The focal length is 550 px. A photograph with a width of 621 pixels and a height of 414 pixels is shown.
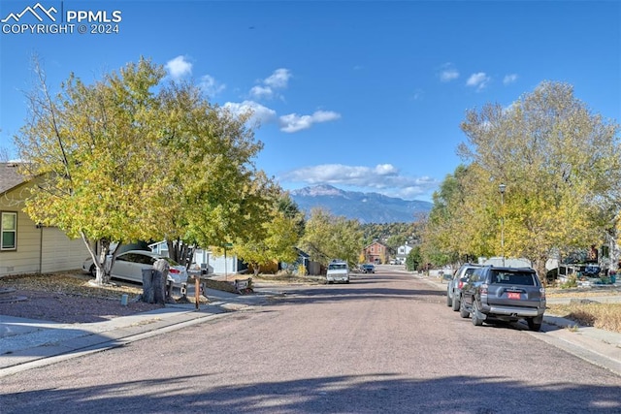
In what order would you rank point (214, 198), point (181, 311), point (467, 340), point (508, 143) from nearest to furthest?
point (467, 340)
point (181, 311)
point (214, 198)
point (508, 143)

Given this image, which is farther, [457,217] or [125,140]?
[457,217]

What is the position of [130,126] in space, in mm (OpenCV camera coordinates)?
(-7365, -3295, 22594)

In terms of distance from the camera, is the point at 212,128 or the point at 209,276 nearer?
the point at 212,128

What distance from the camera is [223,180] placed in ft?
83.5

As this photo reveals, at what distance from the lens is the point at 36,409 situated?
256 inches

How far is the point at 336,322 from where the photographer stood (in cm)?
1556

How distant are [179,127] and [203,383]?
18360mm

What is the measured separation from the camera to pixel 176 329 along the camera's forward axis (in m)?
14.2

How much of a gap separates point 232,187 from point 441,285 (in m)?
29.2

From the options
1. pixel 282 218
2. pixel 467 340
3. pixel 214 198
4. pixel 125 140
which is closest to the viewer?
pixel 467 340

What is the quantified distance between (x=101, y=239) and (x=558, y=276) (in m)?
38.8

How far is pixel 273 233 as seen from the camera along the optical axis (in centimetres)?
4219

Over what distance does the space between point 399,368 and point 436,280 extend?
55.2m

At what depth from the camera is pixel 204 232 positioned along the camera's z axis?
80.1 feet

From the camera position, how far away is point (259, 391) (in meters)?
7.25

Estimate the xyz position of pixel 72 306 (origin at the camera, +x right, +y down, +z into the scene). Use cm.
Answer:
(-677, 284, 1570)

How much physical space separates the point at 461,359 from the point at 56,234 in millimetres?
20953

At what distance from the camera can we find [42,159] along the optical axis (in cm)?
2059

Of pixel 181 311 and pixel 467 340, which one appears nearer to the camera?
pixel 467 340

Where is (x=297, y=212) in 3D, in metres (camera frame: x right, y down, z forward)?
(-1.73, 0.77, 72.81)

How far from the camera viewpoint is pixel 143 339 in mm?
12164

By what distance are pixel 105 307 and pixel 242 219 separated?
1078 cm
